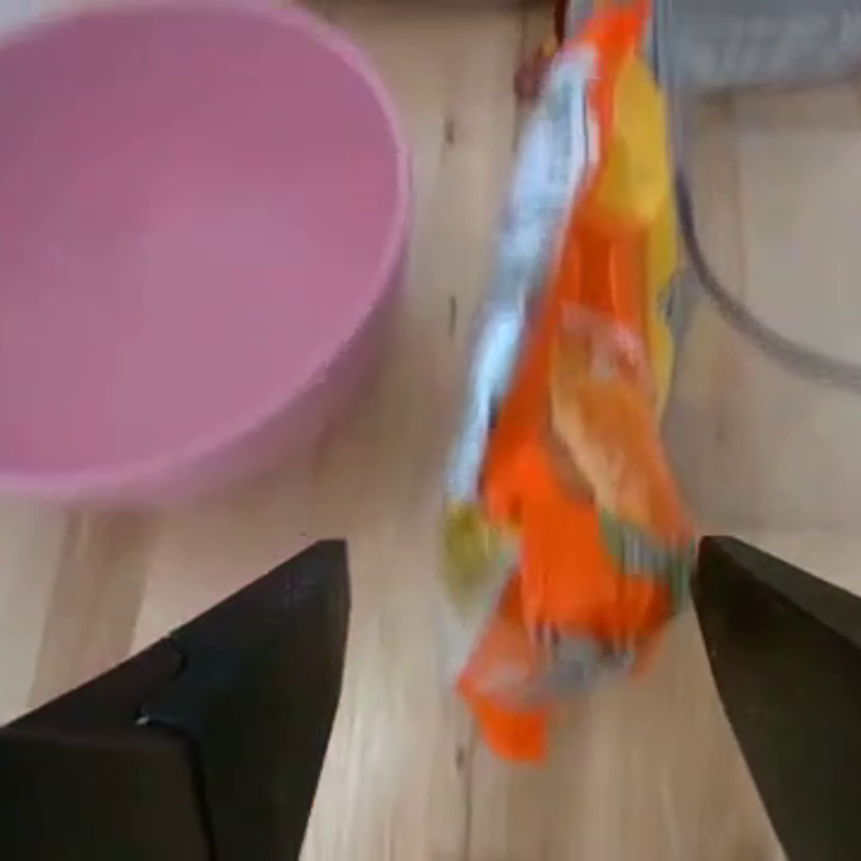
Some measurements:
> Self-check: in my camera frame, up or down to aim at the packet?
up
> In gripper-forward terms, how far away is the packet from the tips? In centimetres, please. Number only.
1.6
